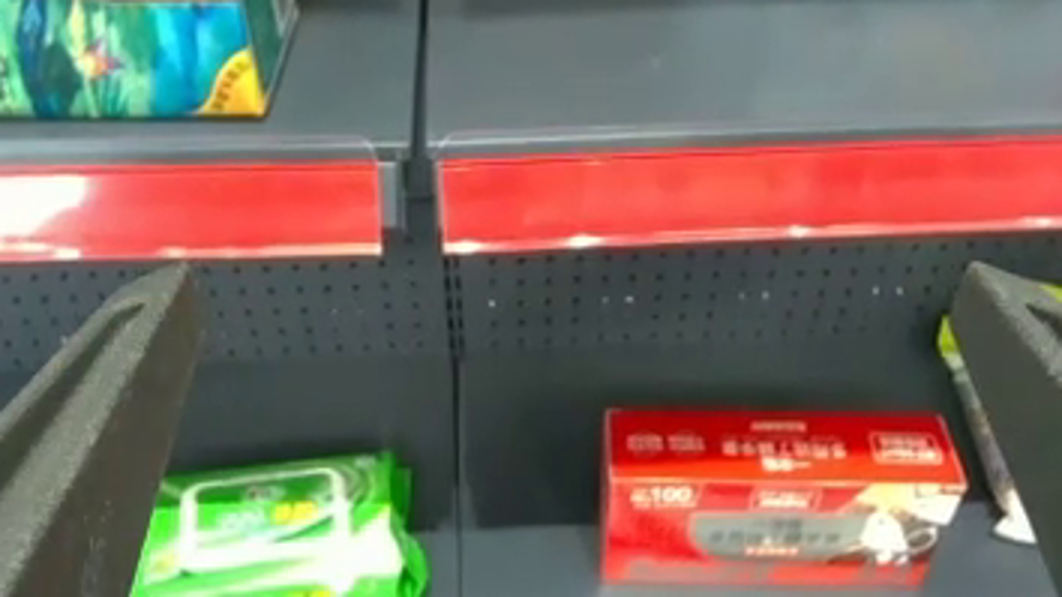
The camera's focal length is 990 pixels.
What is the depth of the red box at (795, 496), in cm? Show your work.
True span ≈ 24.0 cm
Edge pixels: (601, 496), (961, 496)
Span in the image = 961 − 601 = 360 px
Distance from the camera = focal length × true span ÷ span in the image = 990 × 24.0 ÷ 360 = 66.0 cm
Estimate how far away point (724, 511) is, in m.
0.669
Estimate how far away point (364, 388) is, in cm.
90.4
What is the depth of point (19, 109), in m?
0.431
